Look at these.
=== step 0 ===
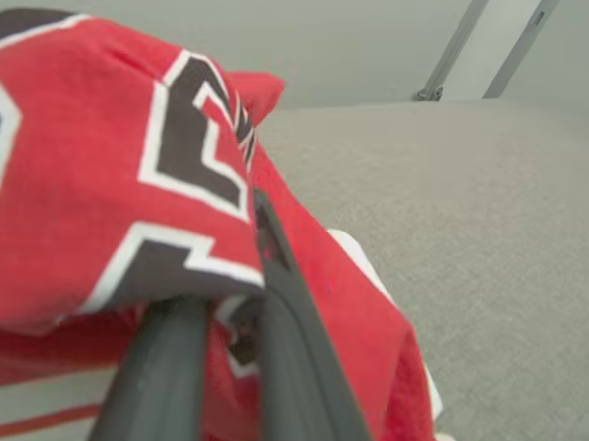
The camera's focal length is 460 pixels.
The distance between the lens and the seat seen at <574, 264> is 305 mm.
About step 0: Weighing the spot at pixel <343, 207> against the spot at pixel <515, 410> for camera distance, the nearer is the spot at pixel <515, 410>.
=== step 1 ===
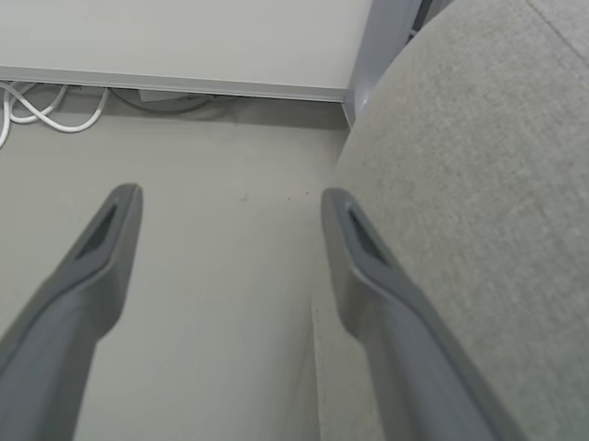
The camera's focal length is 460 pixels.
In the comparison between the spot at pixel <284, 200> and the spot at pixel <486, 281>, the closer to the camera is the spot at pixel <486, 281>.
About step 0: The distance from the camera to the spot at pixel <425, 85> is 1176 mm.
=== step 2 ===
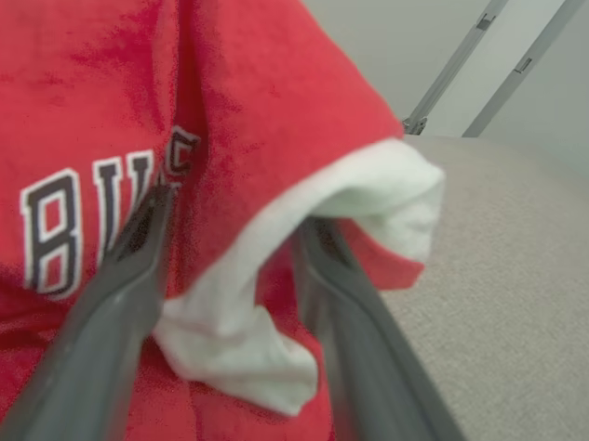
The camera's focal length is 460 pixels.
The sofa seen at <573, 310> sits 362 mm from the camera.
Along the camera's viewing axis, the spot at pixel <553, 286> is 378 mm out.
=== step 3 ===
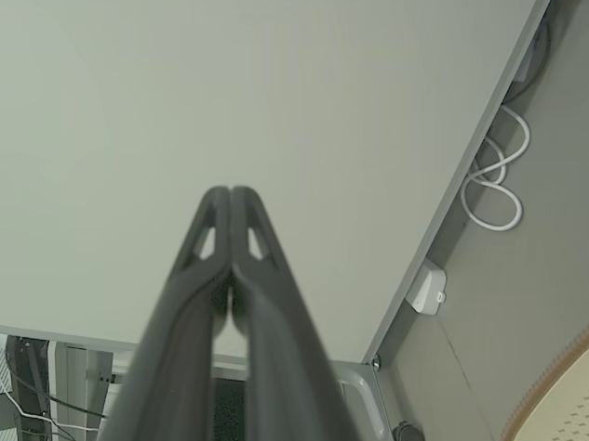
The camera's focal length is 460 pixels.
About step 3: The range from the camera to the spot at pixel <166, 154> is 703 mm.
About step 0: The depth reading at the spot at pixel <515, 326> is 239 mm.
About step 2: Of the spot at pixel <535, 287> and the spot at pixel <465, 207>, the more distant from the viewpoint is the spot at pixel <465, 207>.
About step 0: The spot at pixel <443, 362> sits 207 mm from the camera.
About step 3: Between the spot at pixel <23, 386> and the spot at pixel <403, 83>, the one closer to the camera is the spot at pixel <403, 83>.
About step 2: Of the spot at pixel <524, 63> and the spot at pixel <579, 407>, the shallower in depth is the spot at pixel <579, 407>.
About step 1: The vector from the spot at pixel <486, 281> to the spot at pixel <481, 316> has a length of 10 mm.
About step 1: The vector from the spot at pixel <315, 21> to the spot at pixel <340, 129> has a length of 183 mm.
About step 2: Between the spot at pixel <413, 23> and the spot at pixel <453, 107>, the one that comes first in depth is the spot at pixel <413, 23>.
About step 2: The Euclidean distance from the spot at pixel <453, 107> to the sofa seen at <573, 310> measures 826 mm.
